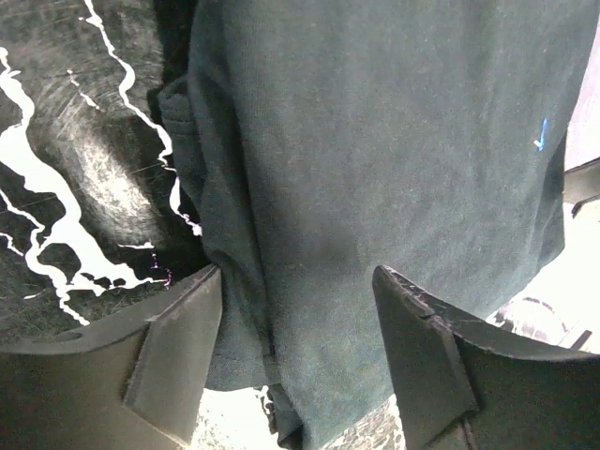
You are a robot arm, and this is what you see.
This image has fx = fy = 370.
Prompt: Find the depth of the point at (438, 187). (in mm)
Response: 176

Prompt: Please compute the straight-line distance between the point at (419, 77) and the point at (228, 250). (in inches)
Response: 4.2

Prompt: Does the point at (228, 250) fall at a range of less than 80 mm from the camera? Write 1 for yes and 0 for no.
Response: 0

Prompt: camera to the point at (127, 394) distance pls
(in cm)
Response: 7.0

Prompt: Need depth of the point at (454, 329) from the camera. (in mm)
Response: 80

